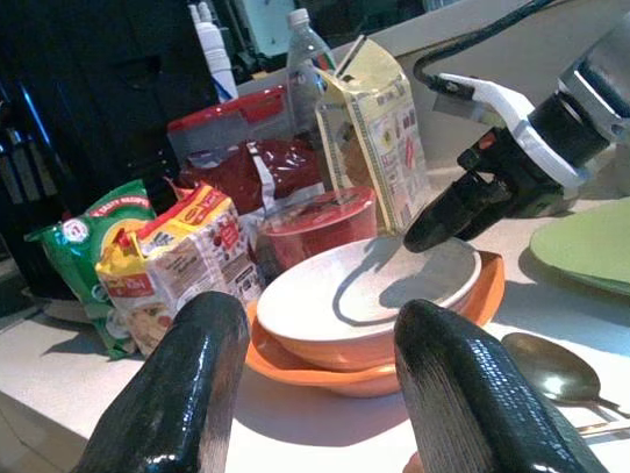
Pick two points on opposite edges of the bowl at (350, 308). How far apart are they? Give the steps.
Actual span ~ 14.3 cm
Edge pixels: (270, 333), (479, 269)
Span in the image = sqrt((479 - 270)**2 + (333 - 269)**2) = 219 px
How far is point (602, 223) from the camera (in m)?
0.43
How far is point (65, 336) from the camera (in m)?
0.63
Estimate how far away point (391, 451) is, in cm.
27.7
